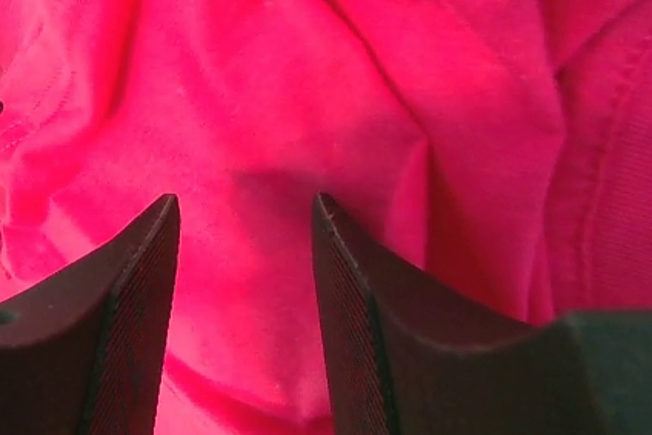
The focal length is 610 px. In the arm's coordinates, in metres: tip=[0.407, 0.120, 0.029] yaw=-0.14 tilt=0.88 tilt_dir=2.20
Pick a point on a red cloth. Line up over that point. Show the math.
Red cloth: pixel (265, 31)
Spot straight below the gripper: (254, 202)
Error right in the image ≈ 0.004 m
Error up in the image ≈ 0.044 m
Image right, in the arm's axes = (cos(yaw), sin(yaw)) = (cos(-0.14), sin(-0.14)) = (0.990, -0.140)
Image up, in the arm's axes = (-sin(yaw), cos(yaw)) = (0.140, 0.990)
Move = error right × image right + error up × image up = 0.004 × (0.990, -0.140) + 0.044 × (0.140, 0.990) = (0.010, 0.043) m
New position = tip + move = (0.407, 0.120) + (0.010, 0.043) = (0.417, 0.163) m
Distance to move = √(0.010² + 0.043²) = 0.044 m
Lined up before the move (within 0.02 m)? 0.044 ≥ 0.02, so no
